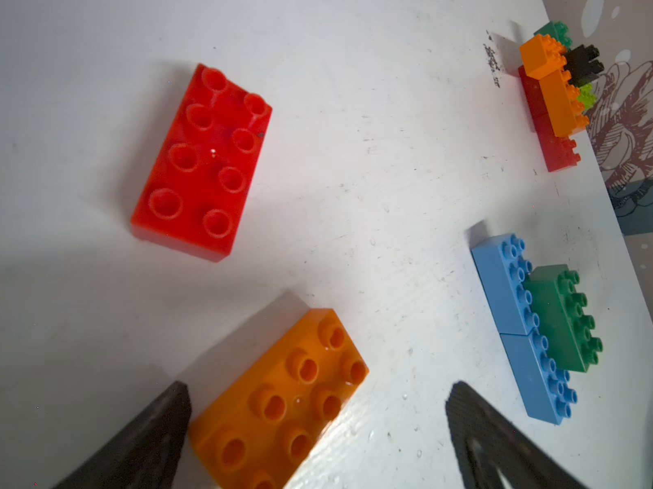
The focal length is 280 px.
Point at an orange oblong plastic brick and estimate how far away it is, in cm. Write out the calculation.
Location: (257, 430)
Endpoints: (248, 369), (316, 440)
Size in pixels = √((316 - 248)² + (440 - 369)²) = 98 px
True size ≈ 3.4 cm
Depth = focal length · true size / size in pixels = 280 · 3.4 / 98 = 9.7 cm
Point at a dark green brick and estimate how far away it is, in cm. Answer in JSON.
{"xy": [559, 302], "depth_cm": 18.7}
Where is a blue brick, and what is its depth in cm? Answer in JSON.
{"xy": [545, 393], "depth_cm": 19.1}
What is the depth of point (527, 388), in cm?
20.1
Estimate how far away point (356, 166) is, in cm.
16.3
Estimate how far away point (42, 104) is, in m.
0.092
